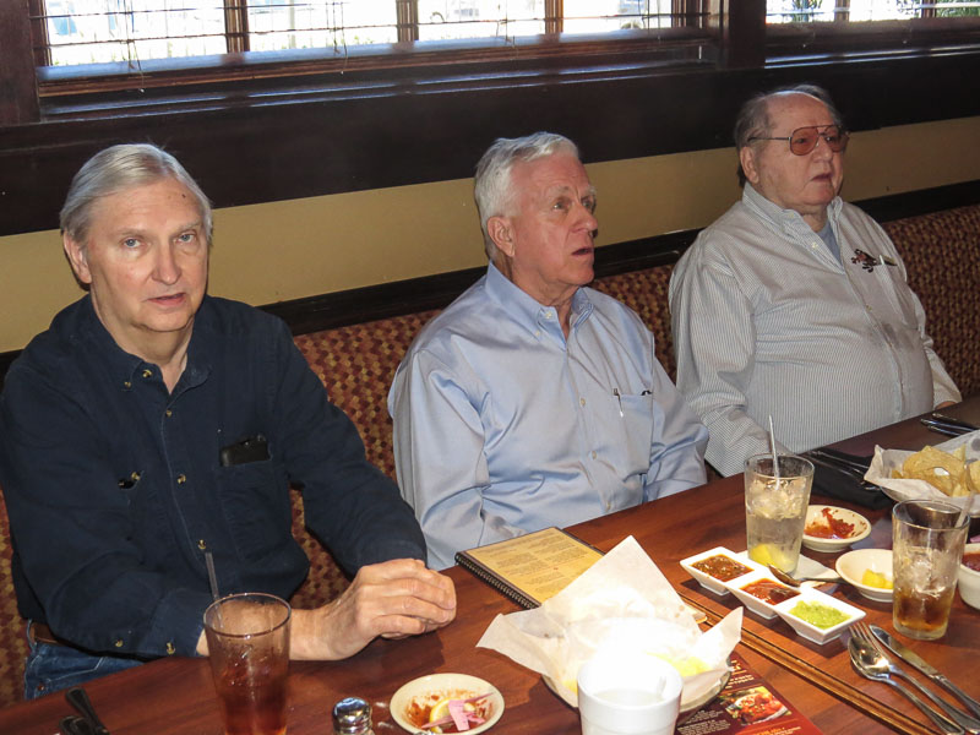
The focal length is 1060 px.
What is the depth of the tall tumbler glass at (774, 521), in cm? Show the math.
Edges: (782, 454), (766, 566)
Physical size ≈ 17.5 cm
Apparent size = sqrt((782 - 766)^2 + (566 - 454)^2) = 113 px
Distance = focal length * physical size / apparent size = 1060 * 17.5 / 113 = 164.2 cm
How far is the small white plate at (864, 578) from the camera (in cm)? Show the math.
Edges: (834, 569), (893, 569)
Physical size ≈ 8.8 cm
Apparent size = 893 - 834 = 59 px
Distance = focal length * physical size / apparent size = 1060 * 8.8 / 59 = 158.1 cm
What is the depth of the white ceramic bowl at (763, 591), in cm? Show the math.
Edges: (736, 578), (776, 617)
Physical size ≈ 7.9 cm
Apparent size = sqrt((776 - 736)^2 + (617 - 578)^2) = 56 px
Distance = focal length * physical size / apparent size = 1060 * 7.9 / 56 = 149.5 cm
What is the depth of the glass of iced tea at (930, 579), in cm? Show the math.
Edges: (931, 500), (928, 641)
Physical size ≈ 19.1 cm
Apparent size = sqrt((931 - 928)^2 + (641 - 500)^2) = 141 px
Distance = focal length * physical size / apparent size = 1060 * 19.1 / 141 = 143.6 cm
